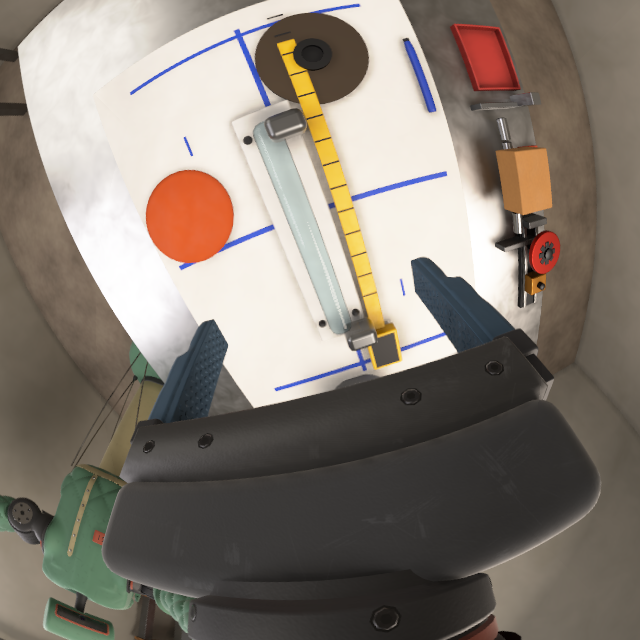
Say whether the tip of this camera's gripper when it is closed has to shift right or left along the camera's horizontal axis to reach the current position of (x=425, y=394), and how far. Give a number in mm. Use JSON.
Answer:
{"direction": "right", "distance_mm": 26}

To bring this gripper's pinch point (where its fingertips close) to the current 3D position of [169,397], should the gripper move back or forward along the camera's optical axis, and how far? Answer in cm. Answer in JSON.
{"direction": "back", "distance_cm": 5.0}

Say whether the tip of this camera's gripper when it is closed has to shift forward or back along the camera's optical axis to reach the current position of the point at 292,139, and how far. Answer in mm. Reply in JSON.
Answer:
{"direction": "forward", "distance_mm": 244}

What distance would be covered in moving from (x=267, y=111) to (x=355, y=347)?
449 mm

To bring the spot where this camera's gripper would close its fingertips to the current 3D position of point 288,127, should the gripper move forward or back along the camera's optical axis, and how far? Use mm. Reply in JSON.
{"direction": "forward", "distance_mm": 188}

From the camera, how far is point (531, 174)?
14.41 inches

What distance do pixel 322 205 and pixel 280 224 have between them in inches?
3.10

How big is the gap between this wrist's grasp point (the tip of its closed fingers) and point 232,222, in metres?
0.384

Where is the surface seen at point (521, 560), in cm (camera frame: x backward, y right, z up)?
(-98.0, 123.6, -147.5)

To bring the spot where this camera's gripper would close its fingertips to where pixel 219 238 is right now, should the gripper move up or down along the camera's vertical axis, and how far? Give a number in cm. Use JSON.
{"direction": "up", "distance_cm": 13.6}

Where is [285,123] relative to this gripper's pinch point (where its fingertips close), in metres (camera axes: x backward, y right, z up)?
(-0.184, -0.045, 0.271)

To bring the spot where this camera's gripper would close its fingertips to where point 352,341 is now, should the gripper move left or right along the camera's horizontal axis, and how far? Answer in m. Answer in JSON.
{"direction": "right", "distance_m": 0.064}

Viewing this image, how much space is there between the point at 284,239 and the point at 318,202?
8.8cm

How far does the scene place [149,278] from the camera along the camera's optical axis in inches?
20.43

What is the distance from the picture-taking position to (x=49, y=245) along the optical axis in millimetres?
1108

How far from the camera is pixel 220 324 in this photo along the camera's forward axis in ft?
1.876

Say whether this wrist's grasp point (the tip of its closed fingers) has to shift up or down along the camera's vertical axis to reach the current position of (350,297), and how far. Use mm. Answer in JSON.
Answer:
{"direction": "up", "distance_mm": 35}

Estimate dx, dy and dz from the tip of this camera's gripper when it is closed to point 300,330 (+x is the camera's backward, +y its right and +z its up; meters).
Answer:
(-0.441, -0.037, -0.030)

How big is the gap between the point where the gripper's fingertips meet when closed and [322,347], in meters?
0.472

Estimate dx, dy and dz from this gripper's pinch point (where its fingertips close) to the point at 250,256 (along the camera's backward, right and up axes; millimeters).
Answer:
(-354, -124, 109)
